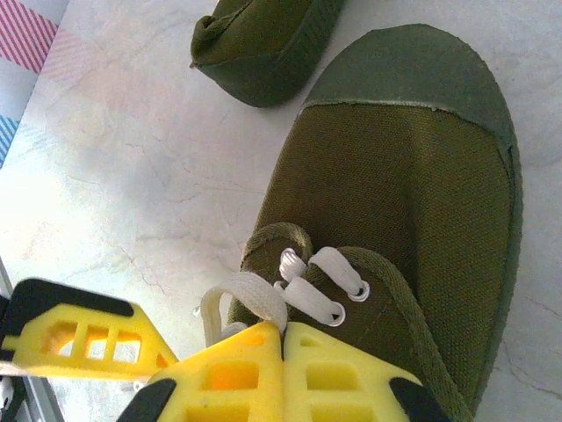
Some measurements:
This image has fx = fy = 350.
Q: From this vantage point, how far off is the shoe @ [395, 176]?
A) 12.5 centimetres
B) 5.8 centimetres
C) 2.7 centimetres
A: A
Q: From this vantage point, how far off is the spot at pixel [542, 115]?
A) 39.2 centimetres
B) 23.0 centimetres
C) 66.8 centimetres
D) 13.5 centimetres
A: D
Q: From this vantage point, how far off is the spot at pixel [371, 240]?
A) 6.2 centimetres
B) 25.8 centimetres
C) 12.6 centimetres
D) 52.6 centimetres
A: C
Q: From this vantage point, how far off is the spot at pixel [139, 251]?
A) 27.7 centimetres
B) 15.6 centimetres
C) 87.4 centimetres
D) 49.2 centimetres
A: A
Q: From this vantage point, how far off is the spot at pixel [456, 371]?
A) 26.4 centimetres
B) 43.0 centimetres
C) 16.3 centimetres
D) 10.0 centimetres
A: D
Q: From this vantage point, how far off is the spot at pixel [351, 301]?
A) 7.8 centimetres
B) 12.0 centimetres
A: B
